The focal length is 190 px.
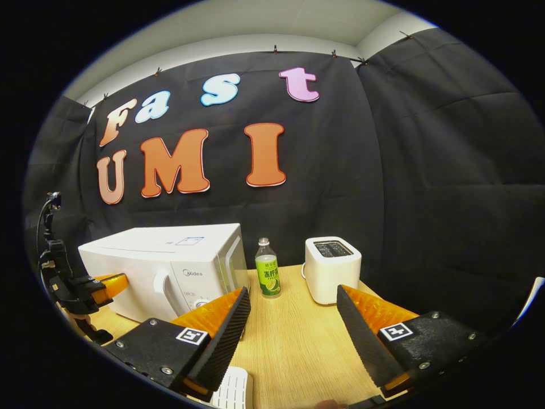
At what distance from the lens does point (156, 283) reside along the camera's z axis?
0.22 meters

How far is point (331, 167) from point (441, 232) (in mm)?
551

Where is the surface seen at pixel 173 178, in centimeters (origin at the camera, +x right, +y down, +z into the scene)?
(-42.0, -12.7, 67.9)

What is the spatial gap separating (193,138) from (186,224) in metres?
0.41

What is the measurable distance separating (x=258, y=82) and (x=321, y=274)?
92.0 centimetres

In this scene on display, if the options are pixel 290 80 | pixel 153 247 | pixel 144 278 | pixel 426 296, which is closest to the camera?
pixel 144 278

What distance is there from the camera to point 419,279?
0.51 metres

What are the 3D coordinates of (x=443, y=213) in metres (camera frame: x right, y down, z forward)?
(0.620, 0.032, 0.445)

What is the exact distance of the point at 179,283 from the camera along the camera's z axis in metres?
0.24

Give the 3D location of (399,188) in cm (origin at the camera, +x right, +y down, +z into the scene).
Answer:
(55.6, -8.3, 65.4)

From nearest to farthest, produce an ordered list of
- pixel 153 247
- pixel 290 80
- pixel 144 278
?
pixel 144 278, pixel 153 247, pixel 290 80

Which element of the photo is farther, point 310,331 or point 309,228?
point 309,228

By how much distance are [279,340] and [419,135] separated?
0.91 meters

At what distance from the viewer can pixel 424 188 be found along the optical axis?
1.740ft

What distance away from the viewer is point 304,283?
0.50 m

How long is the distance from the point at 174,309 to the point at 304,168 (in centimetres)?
68.4

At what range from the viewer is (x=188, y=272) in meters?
0.24

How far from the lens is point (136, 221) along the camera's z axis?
67.4 centimetres

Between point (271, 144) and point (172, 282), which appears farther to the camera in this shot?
point (271, 144)

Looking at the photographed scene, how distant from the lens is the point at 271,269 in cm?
43.3

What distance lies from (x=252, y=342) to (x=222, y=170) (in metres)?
0.65

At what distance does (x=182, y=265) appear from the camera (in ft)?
0.79

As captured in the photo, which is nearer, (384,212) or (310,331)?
(310,331)
